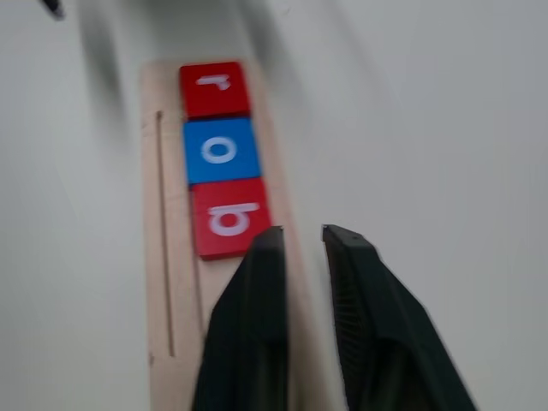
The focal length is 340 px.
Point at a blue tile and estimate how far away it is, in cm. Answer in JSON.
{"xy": [219, 145], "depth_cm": 13.2}
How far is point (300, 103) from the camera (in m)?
0.156
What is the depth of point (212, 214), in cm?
12.2
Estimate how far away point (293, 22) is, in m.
0.175
